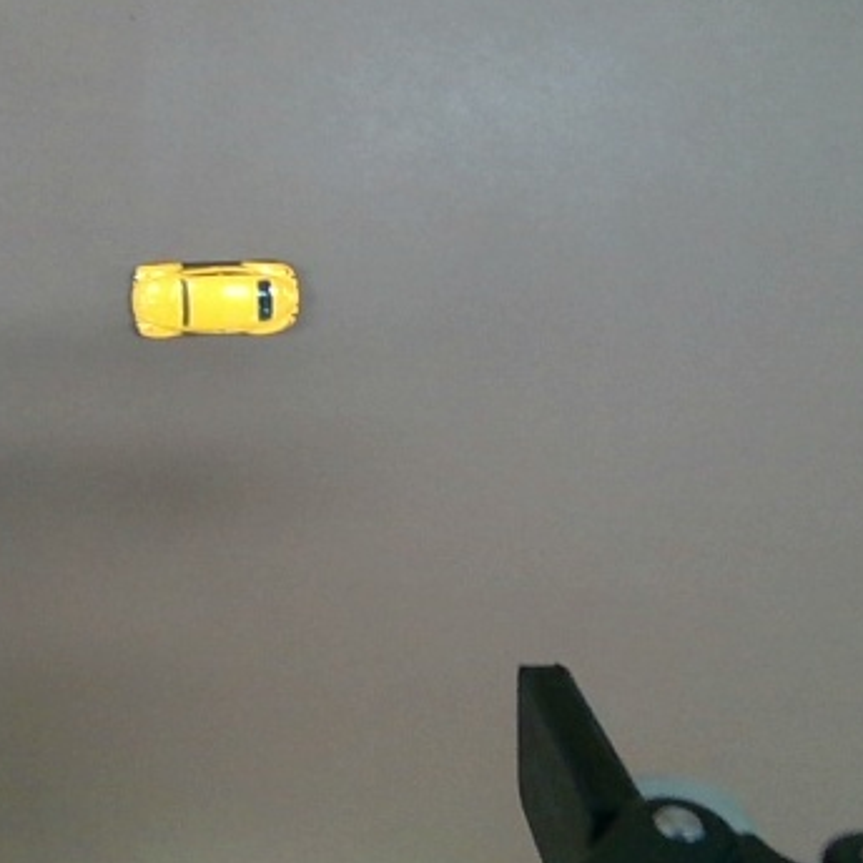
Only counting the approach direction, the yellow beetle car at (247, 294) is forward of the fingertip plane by 438 millimeters.
